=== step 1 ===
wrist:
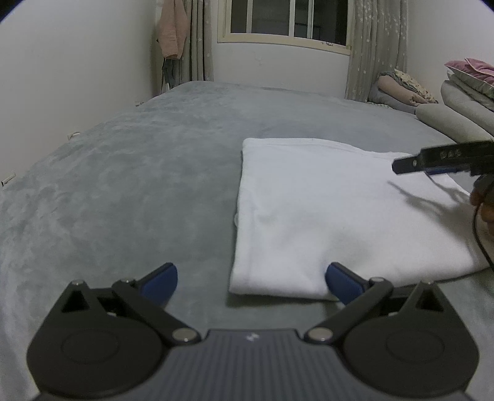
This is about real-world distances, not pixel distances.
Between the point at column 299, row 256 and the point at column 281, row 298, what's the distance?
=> ~0.033 m
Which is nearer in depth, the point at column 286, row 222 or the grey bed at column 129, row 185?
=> the point at column 286, row 222
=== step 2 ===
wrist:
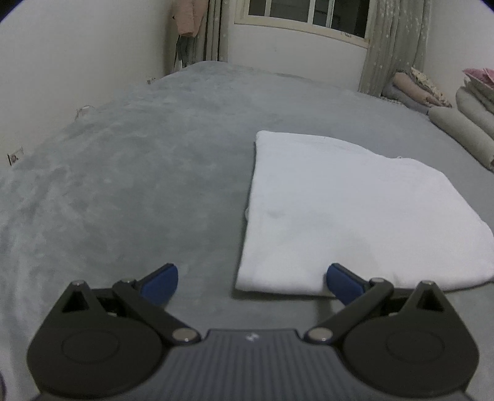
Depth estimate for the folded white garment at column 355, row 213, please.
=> ~0.208 m
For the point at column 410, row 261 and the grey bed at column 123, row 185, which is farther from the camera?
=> the grey bed at column 123, row 185
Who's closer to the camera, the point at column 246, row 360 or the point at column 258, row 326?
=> the point at column 246, row 360
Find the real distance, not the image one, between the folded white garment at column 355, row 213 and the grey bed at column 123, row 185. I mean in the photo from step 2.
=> ~0.232 m
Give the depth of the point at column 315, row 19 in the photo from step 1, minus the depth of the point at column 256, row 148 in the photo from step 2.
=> 1.509 m
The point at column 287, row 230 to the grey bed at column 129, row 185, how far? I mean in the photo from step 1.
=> ~0.174 m
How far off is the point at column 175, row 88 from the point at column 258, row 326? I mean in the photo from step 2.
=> ~0.680 m
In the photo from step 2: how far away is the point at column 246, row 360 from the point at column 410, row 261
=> ~0.184 m
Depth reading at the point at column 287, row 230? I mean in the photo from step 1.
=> ~0.174 m
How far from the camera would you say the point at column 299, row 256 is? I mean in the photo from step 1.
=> ~0.155 m
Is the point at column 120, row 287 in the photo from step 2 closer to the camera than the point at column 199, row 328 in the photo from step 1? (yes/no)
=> yes
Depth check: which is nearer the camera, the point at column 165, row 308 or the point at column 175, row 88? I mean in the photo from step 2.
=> the point at column 165, row 308
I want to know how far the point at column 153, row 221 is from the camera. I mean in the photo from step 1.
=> ~0.183 m
